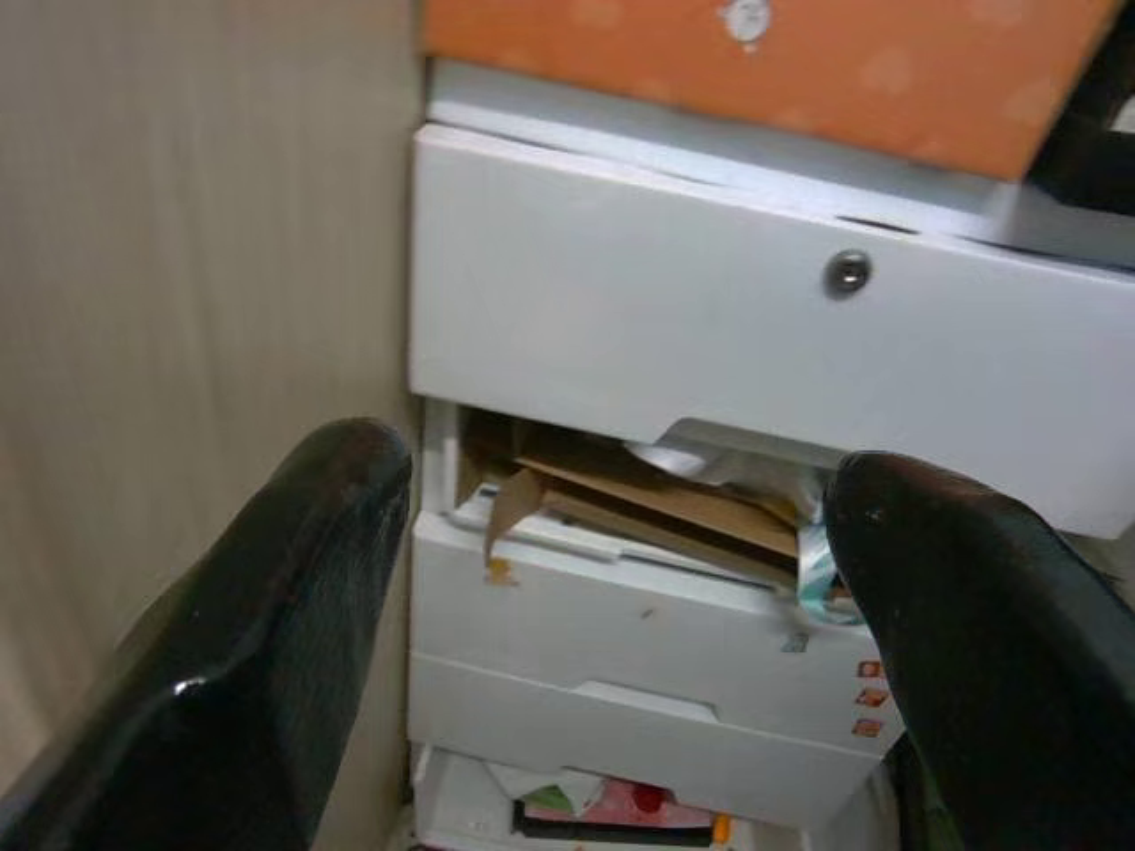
> Is the round lock too wide to go between the gripper's fingers at their full opening of 0.01 m?
A. No
B. Yes
B. Yes
> The round lock is where the top drawer at column 600, row 296 has to end up. Which way does it move, left or right?
A. left
B. right
B. right
